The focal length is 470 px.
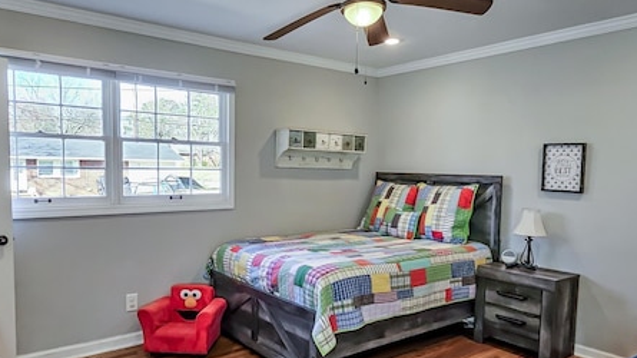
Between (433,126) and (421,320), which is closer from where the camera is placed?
(421,320)

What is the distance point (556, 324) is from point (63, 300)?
343 cm

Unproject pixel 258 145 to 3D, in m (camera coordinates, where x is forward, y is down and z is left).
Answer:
(4.12, -0.29, 0.53)

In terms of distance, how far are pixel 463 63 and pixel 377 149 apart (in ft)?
4.05

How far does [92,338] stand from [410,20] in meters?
3.17

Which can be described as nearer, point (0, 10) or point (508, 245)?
point (0, 10)

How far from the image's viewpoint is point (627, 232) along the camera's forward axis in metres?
3.30

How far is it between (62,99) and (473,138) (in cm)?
328

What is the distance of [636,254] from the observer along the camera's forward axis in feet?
10.7

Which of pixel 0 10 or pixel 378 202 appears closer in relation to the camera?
pixel 0 10

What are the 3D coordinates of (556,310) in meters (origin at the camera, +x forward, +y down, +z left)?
(3.33, 0.92, -1.65)

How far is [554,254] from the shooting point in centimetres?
368

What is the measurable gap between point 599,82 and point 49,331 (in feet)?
13.8

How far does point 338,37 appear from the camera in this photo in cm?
377

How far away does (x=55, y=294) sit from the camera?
312cm

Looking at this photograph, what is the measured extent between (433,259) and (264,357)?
1394 millimetres

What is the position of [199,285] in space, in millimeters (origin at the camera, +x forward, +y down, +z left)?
(3544, 817, 911)

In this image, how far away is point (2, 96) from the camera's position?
2729 mm

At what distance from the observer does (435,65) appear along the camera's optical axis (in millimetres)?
4489

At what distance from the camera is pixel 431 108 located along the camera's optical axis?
4557 mm

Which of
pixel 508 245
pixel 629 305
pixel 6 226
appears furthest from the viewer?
pixel 508 245

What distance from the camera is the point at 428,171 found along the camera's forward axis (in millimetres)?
4576

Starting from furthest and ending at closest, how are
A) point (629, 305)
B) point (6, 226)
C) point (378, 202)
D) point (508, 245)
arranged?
1. point (378, 202)
2. point (508, 245)
3. point (629, 305)
4. point (6, 226)
